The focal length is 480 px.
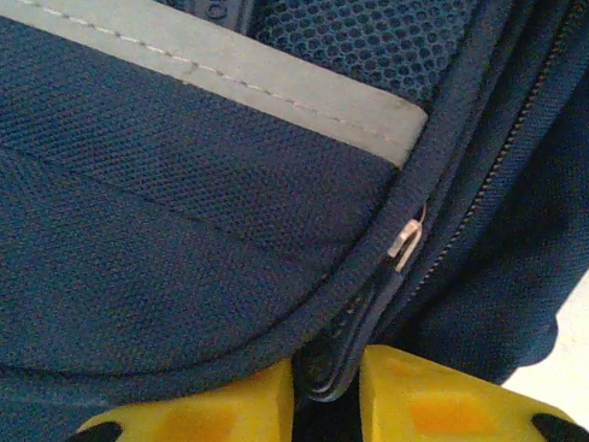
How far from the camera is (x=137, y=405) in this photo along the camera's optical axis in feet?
0.234

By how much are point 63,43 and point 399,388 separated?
0.227ft

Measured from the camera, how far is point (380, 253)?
0.069 metres

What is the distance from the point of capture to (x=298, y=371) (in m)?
0.083

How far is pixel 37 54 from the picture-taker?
0.208 feet

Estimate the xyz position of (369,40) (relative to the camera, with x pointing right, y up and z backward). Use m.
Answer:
(0.010, 0.025, -0.063)

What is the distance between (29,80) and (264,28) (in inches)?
1.26

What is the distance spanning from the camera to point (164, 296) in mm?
71

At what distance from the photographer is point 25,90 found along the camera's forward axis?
0.208 ft

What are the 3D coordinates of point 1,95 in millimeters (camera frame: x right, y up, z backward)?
(-39, 17, -64)

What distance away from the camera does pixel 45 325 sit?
0.071 m

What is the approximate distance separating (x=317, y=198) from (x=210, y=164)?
1.6 cm

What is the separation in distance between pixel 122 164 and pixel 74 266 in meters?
0.017

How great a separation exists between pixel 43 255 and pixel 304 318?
3.8 cm

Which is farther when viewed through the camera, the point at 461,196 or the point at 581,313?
the point at 581,313

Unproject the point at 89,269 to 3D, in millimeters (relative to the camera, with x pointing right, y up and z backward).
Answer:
(-30, -7, -70)

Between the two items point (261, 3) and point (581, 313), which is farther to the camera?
point (581, 313)

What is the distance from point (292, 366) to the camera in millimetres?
91

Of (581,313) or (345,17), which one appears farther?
(581,313)

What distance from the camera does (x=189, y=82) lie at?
6.4 centimetres

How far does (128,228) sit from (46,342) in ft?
0.068
